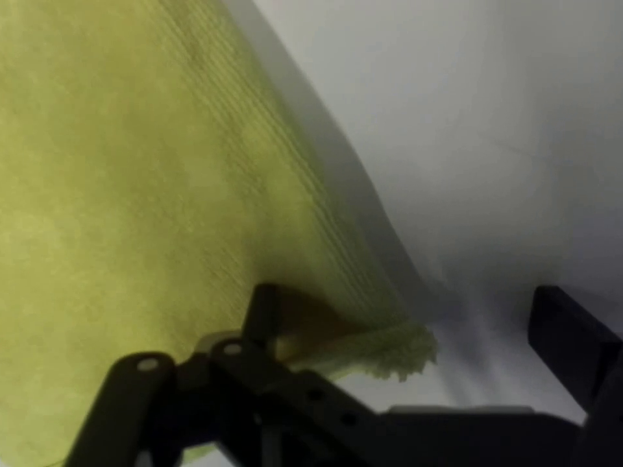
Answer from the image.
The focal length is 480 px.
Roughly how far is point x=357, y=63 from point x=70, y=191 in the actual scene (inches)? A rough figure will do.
4 inches
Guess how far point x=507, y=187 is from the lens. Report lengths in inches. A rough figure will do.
6 inches
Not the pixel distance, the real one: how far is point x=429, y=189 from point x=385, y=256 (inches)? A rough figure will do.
1 inch
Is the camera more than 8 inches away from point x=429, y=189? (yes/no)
no
